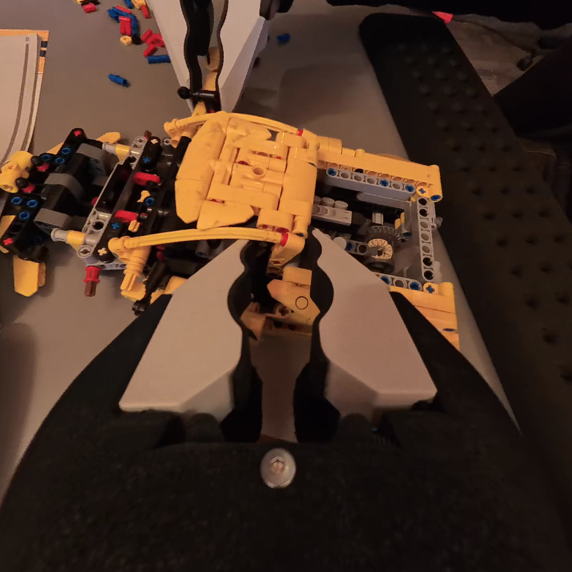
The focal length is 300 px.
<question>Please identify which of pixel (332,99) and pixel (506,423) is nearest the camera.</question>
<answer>pixel (506,423)</answer>
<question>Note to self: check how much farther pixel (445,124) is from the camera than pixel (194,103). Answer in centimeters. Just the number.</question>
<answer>5.0</answer>
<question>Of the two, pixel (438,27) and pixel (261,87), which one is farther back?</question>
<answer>pixel (438,27)</answer>
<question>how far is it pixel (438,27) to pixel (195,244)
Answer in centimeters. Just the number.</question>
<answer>36.2</answer>
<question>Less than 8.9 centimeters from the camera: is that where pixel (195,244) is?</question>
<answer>no</answer>
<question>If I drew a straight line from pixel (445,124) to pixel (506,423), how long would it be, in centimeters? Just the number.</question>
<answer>25.3</answer>
